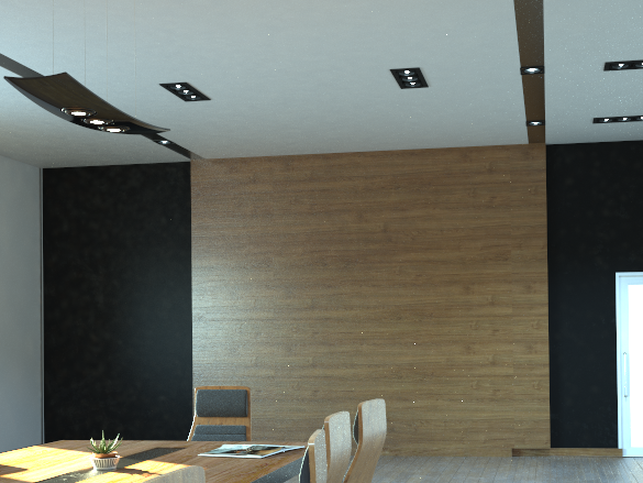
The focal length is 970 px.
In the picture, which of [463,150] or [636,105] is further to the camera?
[463,150]

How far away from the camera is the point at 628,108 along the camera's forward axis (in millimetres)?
9835

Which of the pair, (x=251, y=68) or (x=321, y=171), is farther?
(x=321, y=171)

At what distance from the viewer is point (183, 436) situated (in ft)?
40.5

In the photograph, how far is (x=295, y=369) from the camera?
39.4 ft

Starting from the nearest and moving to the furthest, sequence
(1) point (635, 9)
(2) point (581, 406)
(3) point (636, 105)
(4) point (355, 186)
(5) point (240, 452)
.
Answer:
(5) point (240, 452) < (1) point (635, 9) < (3) point (636, 105) < (2) point (581, 406) < (4) point (355, 186)

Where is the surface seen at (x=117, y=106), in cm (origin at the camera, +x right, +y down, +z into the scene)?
(-198, -130, 972)

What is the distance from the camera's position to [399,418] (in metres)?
11.6

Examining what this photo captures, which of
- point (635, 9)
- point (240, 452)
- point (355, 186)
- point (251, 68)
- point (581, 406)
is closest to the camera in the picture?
point (240, 452)

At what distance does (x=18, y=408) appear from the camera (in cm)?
1227

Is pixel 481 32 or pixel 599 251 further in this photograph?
pixel 599 251

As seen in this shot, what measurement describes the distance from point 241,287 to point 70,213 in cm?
256

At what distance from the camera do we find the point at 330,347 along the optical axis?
11.9 m

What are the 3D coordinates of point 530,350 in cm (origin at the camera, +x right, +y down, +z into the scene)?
(247, 128, 1136)

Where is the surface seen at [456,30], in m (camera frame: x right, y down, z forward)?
(1.01, -1.57, 7.37)

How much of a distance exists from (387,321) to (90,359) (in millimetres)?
3956

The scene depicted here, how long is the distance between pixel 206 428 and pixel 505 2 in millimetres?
3536

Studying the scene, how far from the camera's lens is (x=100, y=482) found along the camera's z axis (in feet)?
14.3

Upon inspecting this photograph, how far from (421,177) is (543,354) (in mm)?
2584

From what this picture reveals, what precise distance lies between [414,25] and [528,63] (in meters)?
1.43

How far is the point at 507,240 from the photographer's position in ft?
37.9

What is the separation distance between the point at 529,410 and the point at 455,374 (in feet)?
3.18

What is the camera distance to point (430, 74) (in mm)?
8569
